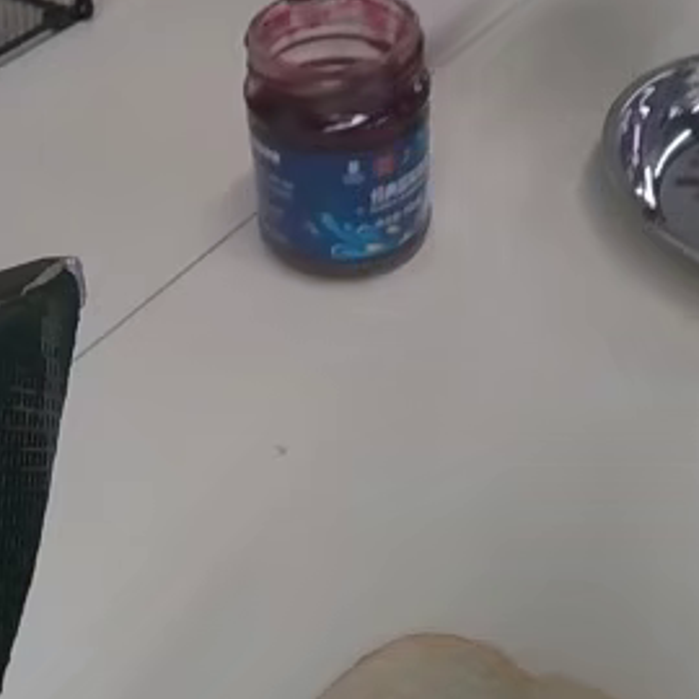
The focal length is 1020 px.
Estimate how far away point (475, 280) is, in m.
0.328
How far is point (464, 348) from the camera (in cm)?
30.5
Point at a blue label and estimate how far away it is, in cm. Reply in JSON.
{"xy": [332, 205], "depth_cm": 30.6}
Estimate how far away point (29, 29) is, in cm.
46.3
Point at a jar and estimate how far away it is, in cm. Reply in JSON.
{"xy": [337, 89], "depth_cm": 29.0}
